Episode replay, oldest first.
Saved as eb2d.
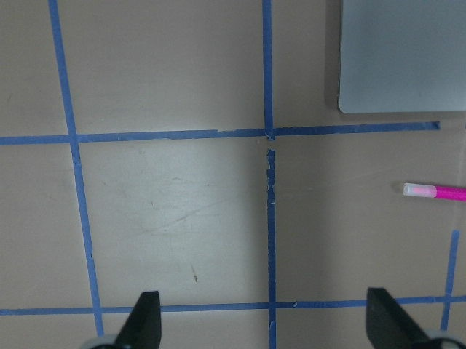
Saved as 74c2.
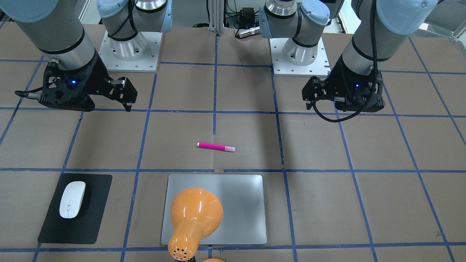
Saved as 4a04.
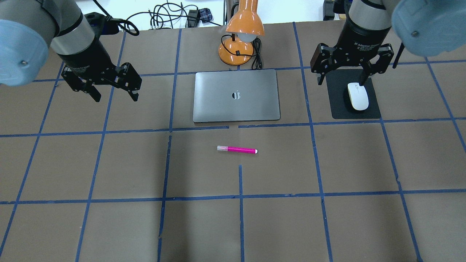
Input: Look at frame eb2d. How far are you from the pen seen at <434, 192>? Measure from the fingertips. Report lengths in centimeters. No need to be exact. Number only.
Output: 35
